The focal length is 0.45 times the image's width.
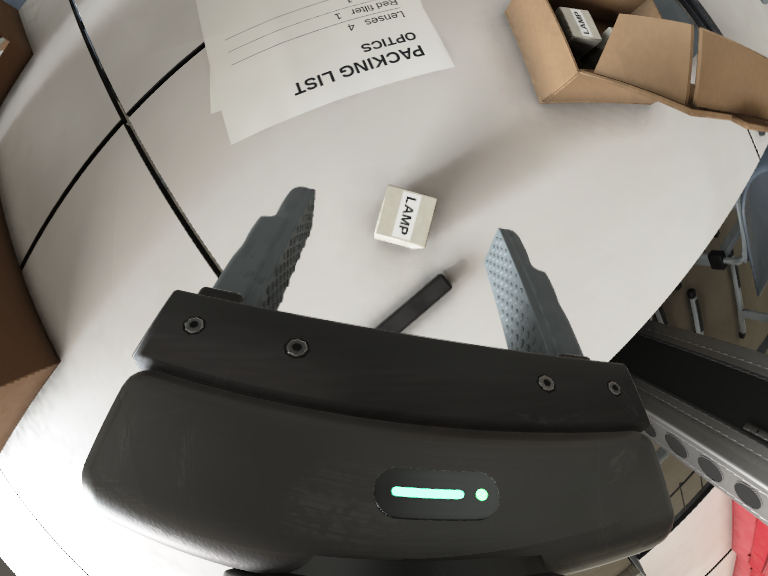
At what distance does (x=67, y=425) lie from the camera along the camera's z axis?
0.286 metres

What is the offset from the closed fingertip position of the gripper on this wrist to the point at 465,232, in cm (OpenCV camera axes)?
(5.8, -1.9, 12.9)

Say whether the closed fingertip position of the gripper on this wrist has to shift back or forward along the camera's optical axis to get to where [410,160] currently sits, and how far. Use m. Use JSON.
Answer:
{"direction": "forward", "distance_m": 0.121}

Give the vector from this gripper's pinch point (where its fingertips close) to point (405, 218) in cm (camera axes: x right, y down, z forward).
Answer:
(0.4, -1.7, 6.7)

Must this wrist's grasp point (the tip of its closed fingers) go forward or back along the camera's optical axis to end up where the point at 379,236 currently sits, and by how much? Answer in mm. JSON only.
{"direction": "forward", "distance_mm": 75}

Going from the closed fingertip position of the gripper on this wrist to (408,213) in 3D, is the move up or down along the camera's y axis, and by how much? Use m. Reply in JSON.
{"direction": "up", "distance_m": 0.020}

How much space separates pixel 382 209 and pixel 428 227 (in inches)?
1.24

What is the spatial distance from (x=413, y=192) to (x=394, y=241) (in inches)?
1.55

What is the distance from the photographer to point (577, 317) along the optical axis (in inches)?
11.44

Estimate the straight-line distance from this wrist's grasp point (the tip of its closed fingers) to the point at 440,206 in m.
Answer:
0.137

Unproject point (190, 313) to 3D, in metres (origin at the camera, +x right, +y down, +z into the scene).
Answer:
(-0.038, 0.005, 0.061)

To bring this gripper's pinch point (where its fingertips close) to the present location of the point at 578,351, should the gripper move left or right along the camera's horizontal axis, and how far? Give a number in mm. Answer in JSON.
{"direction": "right", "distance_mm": 50}

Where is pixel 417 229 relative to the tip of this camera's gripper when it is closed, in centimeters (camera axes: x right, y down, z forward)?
(1.2, -1.0, 6.8)

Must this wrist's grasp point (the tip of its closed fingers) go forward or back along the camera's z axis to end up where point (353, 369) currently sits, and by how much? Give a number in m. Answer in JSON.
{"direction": "back", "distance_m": 0.091}

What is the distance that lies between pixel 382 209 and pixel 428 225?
3.1 centimetres

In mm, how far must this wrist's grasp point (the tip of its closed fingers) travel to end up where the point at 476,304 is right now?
158

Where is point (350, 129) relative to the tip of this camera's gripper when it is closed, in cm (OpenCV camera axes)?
(-3.7, -10.5, 11.7)

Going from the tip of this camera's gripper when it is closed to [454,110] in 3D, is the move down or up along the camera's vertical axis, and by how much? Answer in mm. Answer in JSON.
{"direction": "up", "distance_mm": 126}

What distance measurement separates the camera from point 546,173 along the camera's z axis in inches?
10.85

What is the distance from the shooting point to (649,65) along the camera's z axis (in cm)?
13.4
